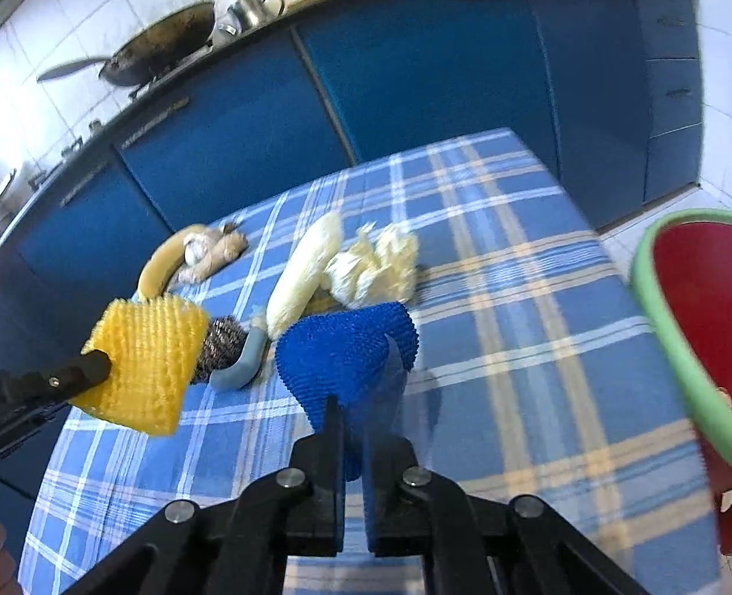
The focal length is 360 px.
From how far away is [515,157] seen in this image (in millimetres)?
327

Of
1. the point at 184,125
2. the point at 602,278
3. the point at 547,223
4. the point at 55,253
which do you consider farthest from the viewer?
the point at 55,253

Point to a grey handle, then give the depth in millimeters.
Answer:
(250,363), 234 millimeters

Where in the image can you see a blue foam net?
(348, 361)

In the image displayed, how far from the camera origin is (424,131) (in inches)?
24.71

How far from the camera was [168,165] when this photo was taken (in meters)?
0.552

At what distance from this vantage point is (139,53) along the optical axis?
50.2 cm

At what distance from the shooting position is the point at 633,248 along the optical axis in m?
0.837

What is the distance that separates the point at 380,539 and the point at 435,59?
692 millimetres

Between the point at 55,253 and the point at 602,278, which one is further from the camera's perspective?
the point at 55,253

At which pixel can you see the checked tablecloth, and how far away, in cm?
[499, 302], 20.9 cm

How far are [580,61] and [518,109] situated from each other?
22.4 centimetres

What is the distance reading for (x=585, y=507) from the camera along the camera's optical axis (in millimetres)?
112

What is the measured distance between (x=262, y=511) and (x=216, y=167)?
0.640 m

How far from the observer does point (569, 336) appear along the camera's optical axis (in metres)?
0.175

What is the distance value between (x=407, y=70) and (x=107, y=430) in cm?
68.4

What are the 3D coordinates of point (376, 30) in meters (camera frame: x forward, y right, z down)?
(0.489, 0.024, -0.459)

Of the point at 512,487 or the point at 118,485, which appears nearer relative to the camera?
the point at 512,487

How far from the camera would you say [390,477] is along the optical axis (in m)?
0.078

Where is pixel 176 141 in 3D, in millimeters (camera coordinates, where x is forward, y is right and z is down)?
(530, -332, -282)

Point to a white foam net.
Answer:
(303, 273)
